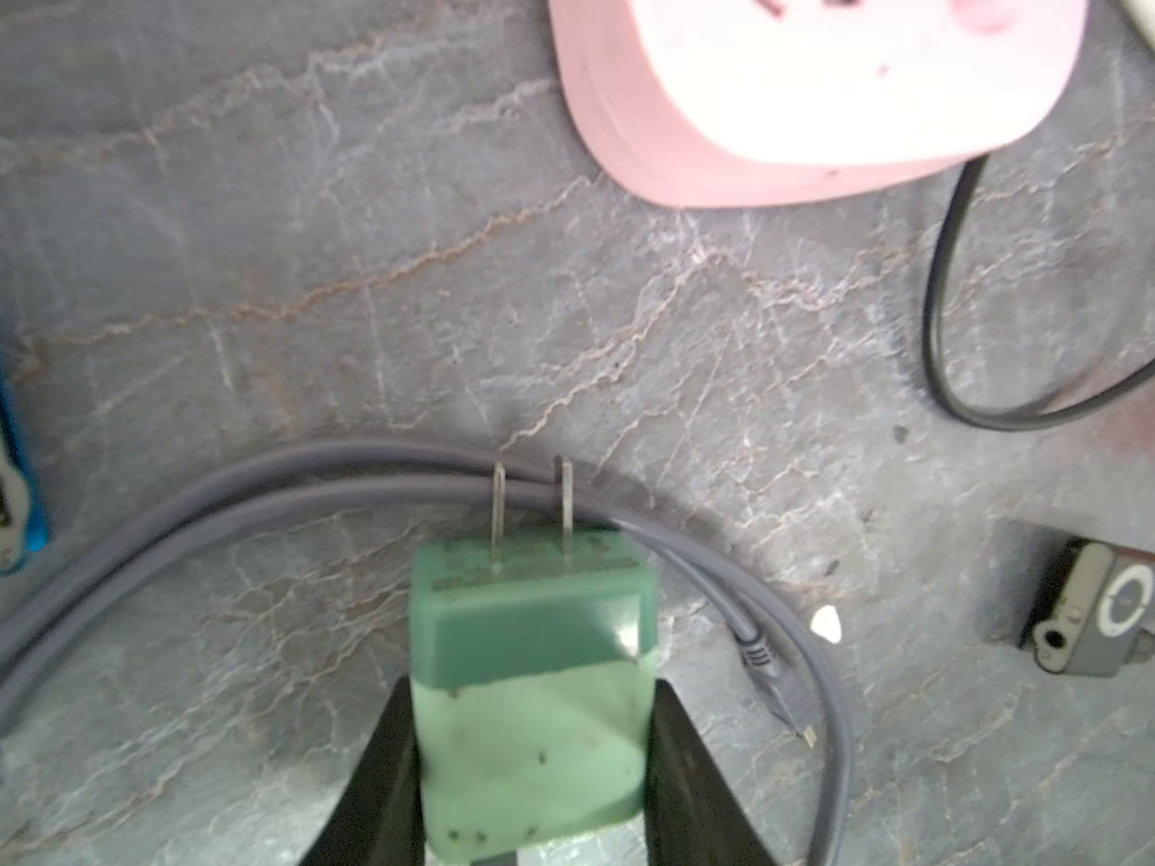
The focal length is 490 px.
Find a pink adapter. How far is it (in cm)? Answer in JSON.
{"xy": [731, 101], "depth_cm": 7.0}
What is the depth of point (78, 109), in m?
0.071
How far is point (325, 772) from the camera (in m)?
0.094
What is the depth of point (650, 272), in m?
0.101
